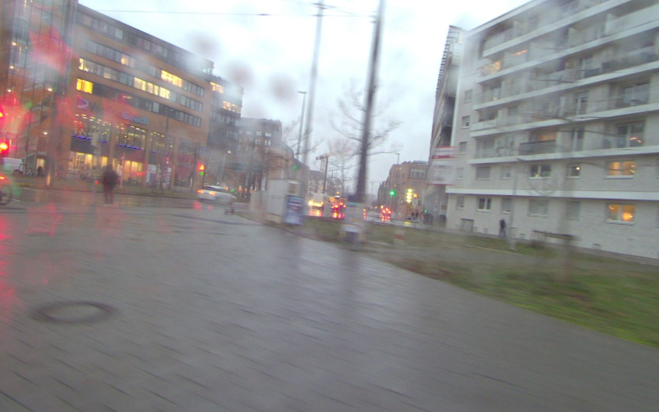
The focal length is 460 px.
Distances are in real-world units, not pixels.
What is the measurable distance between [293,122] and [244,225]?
1186cm

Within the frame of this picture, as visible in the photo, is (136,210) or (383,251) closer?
(383,251)

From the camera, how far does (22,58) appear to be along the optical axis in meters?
11.4

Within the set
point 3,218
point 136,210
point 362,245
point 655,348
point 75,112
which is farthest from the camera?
point 75,112

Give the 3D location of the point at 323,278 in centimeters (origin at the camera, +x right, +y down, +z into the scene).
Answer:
(-9, 117, 760)

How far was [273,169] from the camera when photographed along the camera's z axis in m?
26.7

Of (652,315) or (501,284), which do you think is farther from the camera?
(501,284)

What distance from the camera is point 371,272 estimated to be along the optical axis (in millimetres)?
8722

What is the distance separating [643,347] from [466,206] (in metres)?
45.3

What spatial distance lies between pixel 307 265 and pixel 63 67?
28.0 m

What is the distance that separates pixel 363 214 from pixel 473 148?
37.6 metres

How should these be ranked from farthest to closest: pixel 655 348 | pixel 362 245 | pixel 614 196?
1. pixel 614 196
2. pixel 362 245
3. pixel 655 348

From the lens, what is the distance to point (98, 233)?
10.1 metres

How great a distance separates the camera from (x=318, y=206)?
246 feet

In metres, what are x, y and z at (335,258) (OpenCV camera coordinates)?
(0.13, 1.13, 10.13)

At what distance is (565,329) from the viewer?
5.97 meters

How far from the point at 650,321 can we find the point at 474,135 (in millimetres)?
42056

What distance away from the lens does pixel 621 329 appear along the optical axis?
6.54 metres

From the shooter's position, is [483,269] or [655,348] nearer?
[655,348]

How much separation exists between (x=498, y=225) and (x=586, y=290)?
37.3 metres

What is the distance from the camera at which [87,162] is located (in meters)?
74.9

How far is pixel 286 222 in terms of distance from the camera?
1502 centimetres

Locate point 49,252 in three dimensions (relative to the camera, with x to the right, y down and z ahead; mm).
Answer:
(-4565, 732, 7408)
